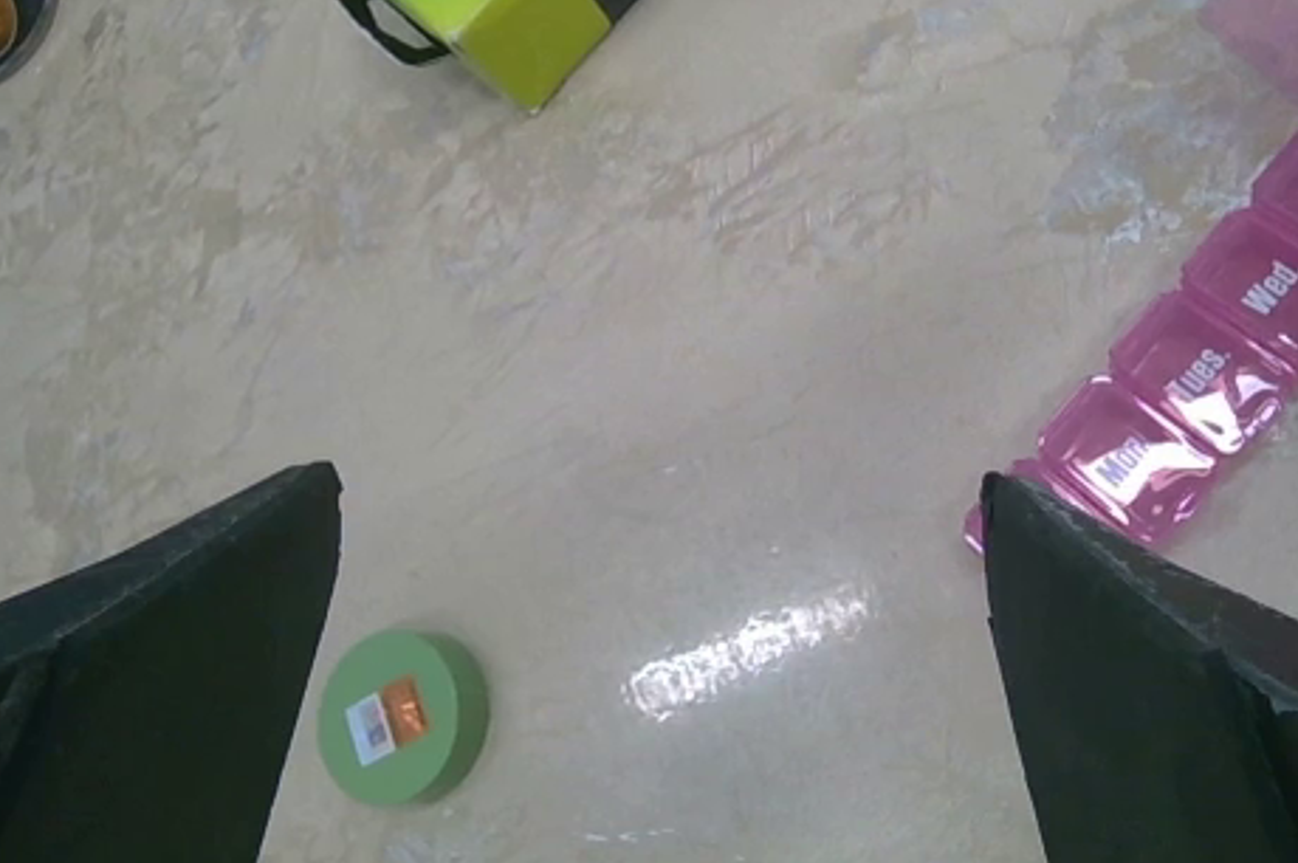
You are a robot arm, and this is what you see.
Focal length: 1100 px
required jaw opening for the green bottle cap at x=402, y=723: 0.05 m
